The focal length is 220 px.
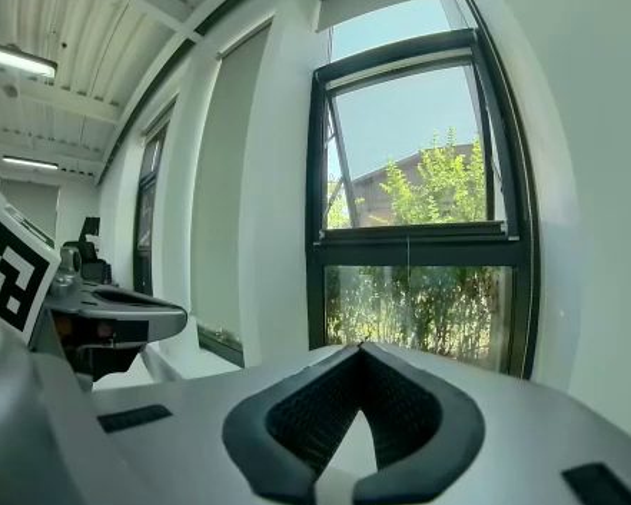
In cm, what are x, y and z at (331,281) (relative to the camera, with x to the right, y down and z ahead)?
(6.7, 12.6, 95.2)

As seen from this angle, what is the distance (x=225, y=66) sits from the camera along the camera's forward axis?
1213 millimetres

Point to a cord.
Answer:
(409, 253)

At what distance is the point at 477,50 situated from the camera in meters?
0.46

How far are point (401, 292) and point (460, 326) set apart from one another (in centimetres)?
25.9

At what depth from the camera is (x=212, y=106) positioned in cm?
123.1

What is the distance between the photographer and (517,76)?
0.33m

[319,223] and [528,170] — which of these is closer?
[528,170]

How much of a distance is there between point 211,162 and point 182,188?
0.28 m

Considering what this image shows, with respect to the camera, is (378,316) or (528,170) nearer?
(528,170)

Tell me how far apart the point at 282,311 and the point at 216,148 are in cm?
97.5

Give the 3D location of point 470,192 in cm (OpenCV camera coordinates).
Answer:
(57.7, -22.6, 66.7)

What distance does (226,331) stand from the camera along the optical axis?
3.434 ft

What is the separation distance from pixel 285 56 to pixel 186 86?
1016mm

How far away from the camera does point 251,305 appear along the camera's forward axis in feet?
2.13

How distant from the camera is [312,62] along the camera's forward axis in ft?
2.72

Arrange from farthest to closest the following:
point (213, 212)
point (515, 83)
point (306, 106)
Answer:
point (213, 212)
point (306, 106)
point (515, 83)

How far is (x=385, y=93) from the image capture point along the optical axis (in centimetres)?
79.7
